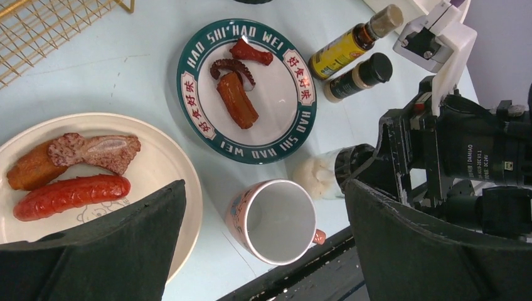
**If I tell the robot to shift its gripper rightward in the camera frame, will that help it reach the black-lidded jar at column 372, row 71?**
yes

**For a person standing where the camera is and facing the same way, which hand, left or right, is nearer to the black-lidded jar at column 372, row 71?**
right

